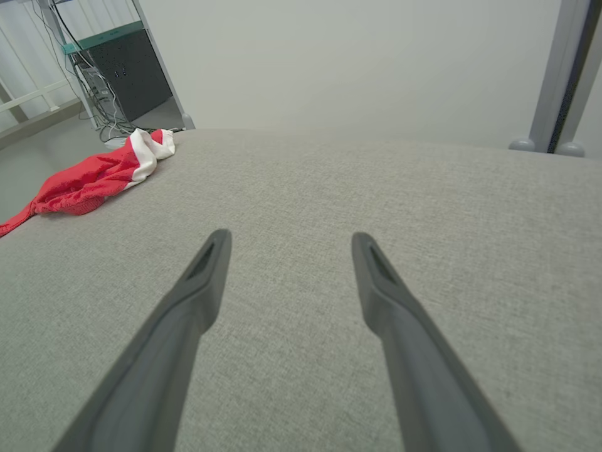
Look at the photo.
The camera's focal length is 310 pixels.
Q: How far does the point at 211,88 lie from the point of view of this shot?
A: 35.2 in
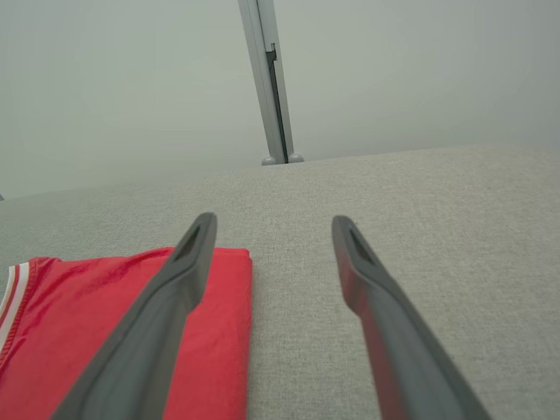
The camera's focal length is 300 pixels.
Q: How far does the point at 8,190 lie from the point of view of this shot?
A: 37.2 in
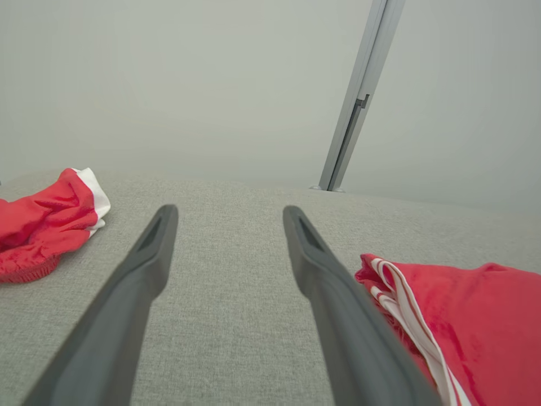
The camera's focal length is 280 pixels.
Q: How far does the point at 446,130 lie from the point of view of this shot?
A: 29.8 in
